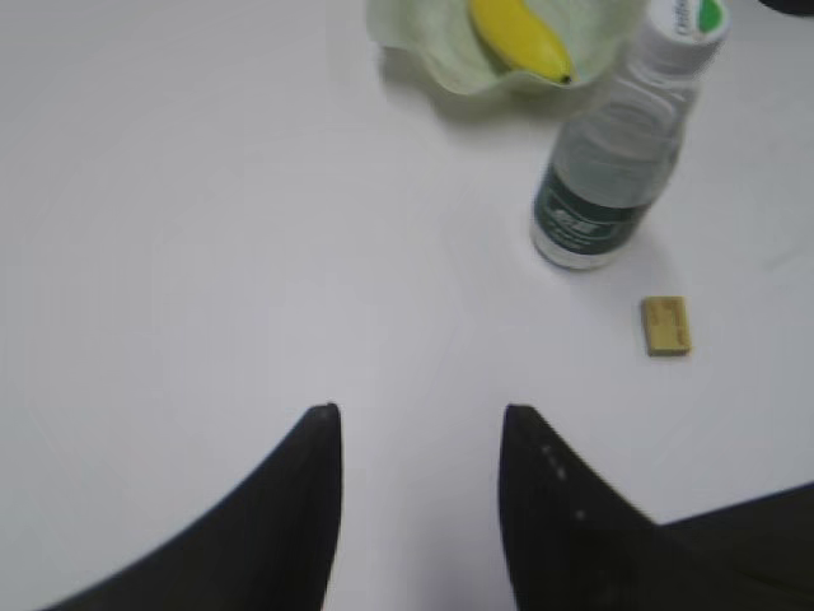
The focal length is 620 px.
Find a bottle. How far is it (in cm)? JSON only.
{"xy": [614, 155], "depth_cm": 25.9}
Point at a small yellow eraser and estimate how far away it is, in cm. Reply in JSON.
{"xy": [663, 312], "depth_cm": 33.4}
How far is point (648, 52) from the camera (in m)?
0.219
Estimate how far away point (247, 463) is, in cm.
32.1
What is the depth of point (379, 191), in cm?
39.4
